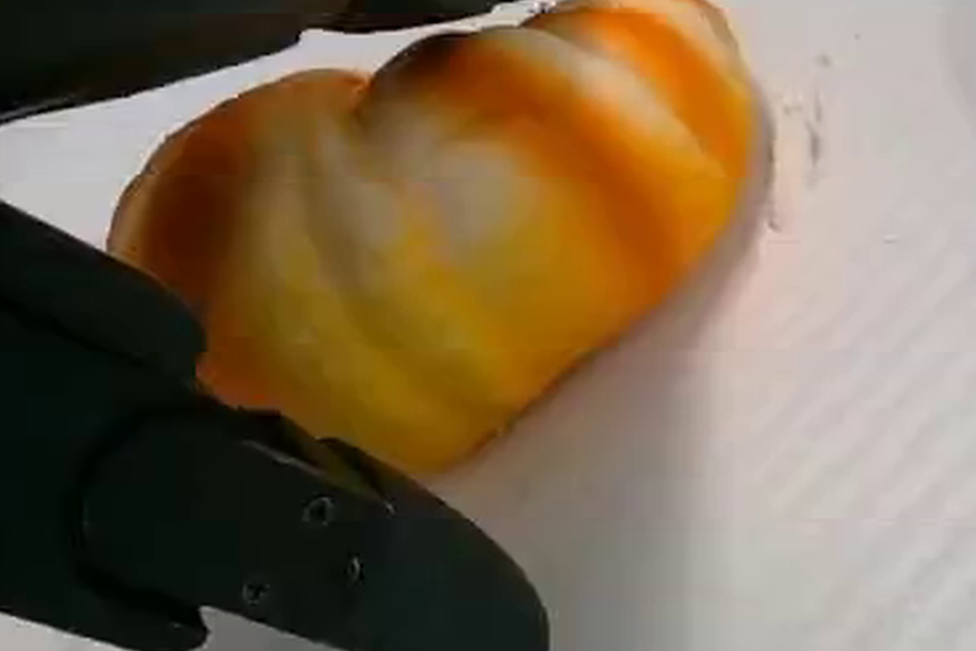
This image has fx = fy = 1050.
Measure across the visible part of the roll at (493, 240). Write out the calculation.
Real size ~ 5.0 cm
Edge pixels: (375, 72), (581, 364)
Size in pixels = sqrt((581 - 375)**2 + (364 - 72)**2) = 357 px
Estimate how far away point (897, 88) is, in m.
0.163
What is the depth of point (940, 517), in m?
0.112
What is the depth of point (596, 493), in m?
0.140
